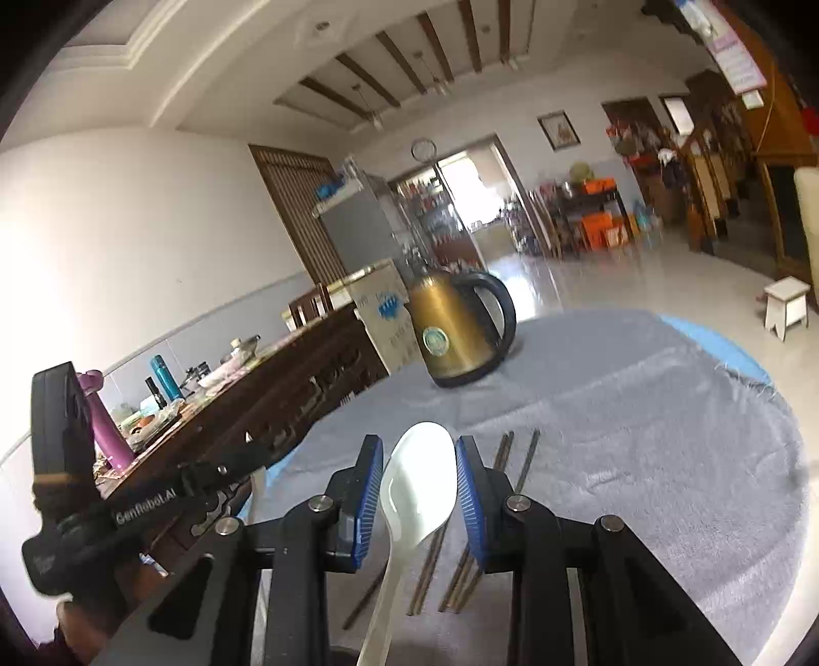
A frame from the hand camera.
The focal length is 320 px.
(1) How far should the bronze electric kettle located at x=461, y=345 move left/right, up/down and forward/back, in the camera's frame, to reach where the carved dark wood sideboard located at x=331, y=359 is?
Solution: Left 33.0cm, down 2.2cm, forward 35.2cm.
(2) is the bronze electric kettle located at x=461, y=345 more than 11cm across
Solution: Yes.
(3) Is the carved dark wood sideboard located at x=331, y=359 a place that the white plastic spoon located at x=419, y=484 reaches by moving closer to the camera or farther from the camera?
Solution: Farther.
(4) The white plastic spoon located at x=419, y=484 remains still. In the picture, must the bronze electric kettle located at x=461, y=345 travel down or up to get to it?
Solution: Down.
